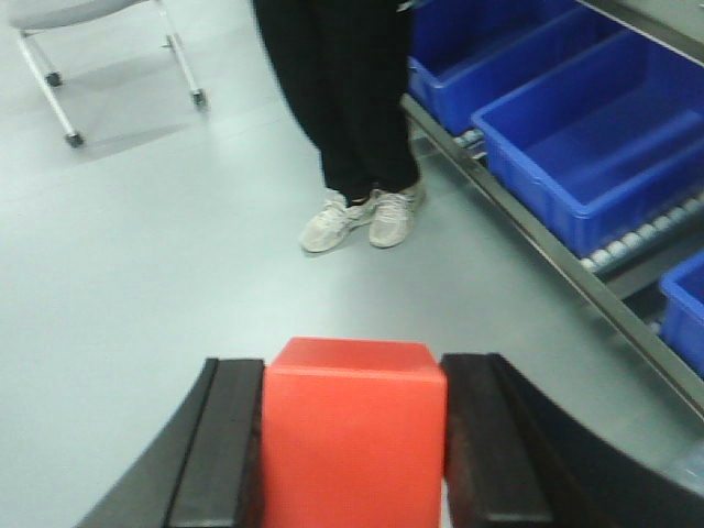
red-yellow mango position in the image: No red-yellow mango in this image.
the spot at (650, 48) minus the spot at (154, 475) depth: 3.7 ft.
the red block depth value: 0.3 ft.
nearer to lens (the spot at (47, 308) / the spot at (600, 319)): The spot at (600, 319).
